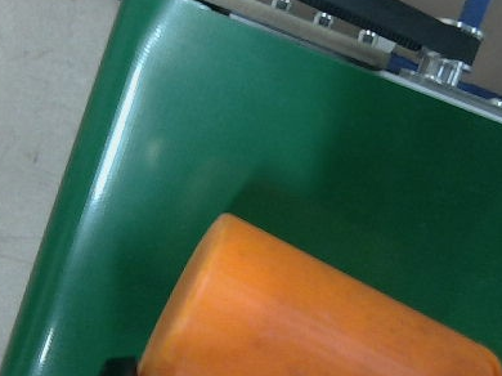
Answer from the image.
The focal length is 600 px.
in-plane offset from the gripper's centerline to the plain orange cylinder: 1.3 cm left, 1.6 cm up
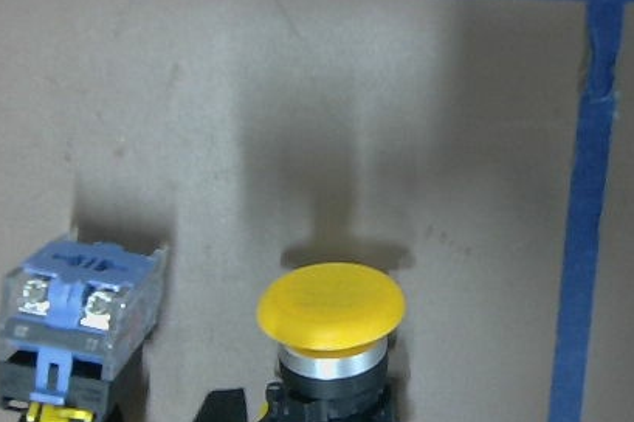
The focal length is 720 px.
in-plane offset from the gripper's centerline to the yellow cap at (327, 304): 3.3 cm left, 1.2 cm up
